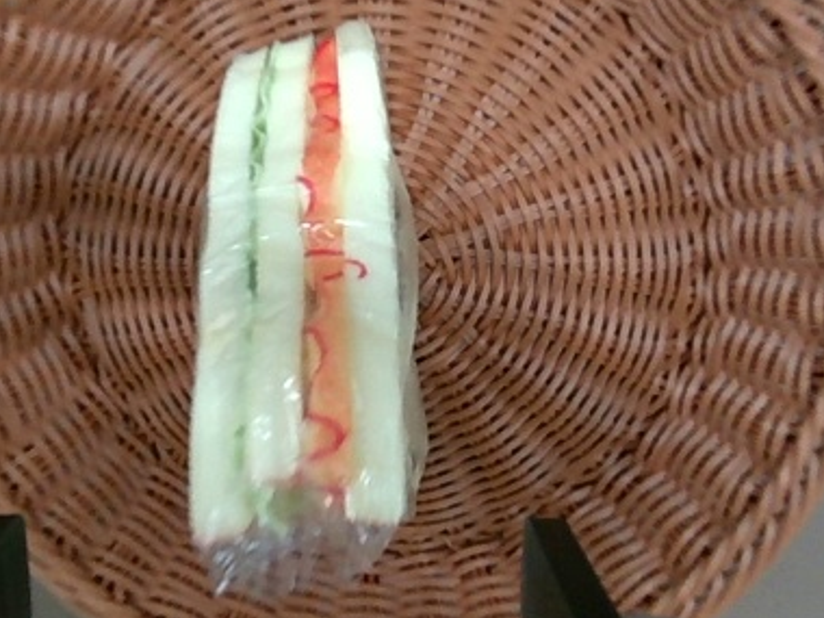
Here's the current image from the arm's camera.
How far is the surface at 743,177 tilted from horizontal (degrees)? 70 deg
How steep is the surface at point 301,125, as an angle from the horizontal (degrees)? 44 deg
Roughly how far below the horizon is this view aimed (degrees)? 76 deg
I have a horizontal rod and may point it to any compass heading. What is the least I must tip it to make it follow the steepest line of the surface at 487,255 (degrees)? 3 deg
